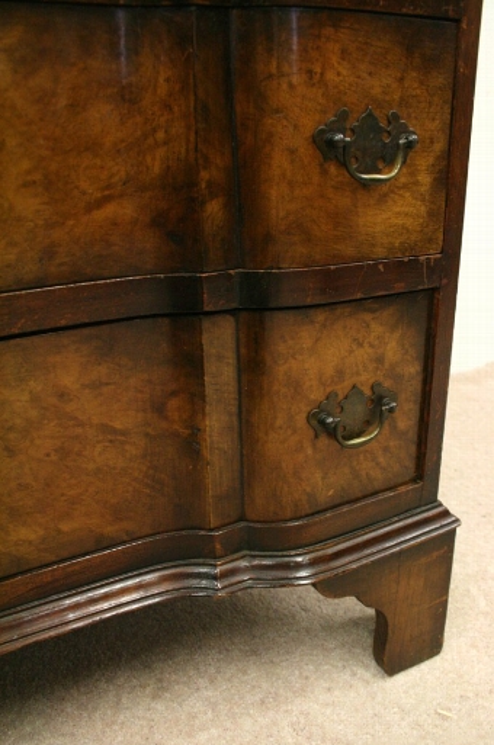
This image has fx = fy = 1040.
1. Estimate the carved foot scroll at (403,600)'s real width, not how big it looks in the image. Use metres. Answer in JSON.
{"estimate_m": 0.133}
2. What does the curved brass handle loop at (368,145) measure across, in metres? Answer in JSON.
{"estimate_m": 0.082}
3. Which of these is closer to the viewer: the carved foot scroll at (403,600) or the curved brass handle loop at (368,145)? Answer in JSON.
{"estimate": "curved brass handle loop"}
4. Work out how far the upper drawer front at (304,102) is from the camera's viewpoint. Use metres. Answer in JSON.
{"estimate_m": 0.824}
